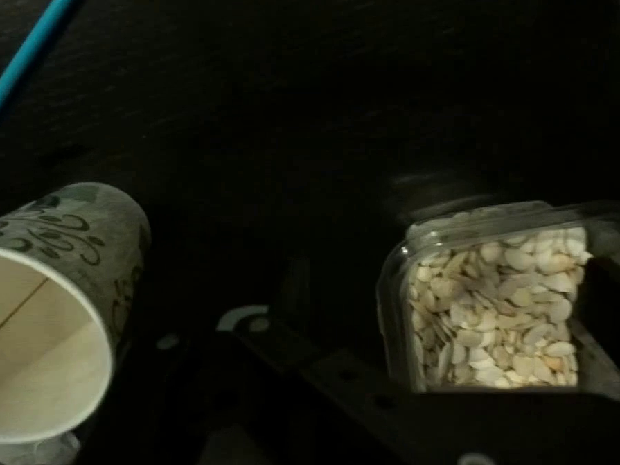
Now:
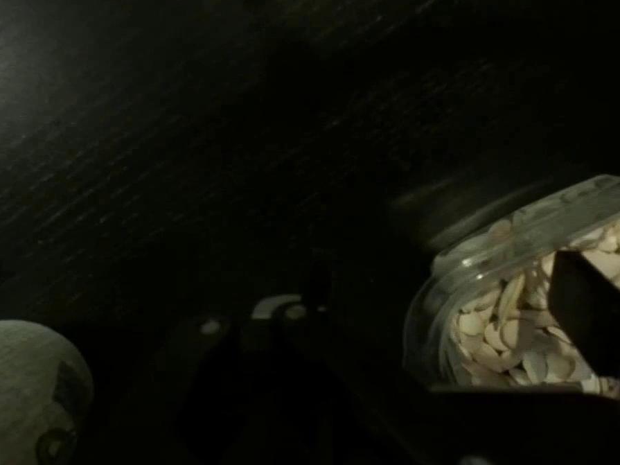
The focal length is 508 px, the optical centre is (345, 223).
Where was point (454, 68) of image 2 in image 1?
[464, 101]
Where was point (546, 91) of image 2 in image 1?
[520, 134]
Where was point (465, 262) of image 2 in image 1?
[432, 233]
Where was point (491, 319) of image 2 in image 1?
[438, 275]
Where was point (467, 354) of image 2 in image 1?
[416, 294]
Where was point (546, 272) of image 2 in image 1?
[482, 255]
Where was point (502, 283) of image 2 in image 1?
[451, 253]
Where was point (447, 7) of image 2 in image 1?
[472, 58]
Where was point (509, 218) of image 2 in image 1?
[469, 212]
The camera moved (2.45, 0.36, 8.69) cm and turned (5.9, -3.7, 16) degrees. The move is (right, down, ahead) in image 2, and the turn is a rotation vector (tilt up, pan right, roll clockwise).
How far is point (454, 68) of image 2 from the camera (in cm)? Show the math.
In image 1: (464, 101)
Lens distortion: small
Corrected for the turn = (464, 101) rotated by (-5.9, 3.7, -16) degrees = (465, 121)
Parallax in y = 121 - 68 = 53 px
Pixels from centre = 121 - 223 = -102 px
Depth = (focal length × move down - pixels from centre × move ahead) / parallax = (508 × 0.36 - (-102) × 8.69) / 53 = (182.88 - (-886.38)) / 53 = 1069.26 / 53 = 20.2 cm
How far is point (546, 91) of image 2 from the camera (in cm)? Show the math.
In image 1: (520, 134)
Lens distortion: small
Corrected for the turn = (520, 134) rotated by (-5.9, 3.7, -16) degrees = (529, 136)
Parallax in y = 136 - 91 = 45 px
Pixels from centre = 136 - 223 = -87 px
Depth = (focal length × move down - pixels from centre × move ahead) / parallax = (508 × 0.36 - (-87) × 8.69) / 45 = (182.88 - (-756.03)) / 45 = 938.91 / 45 = 20.9 cm
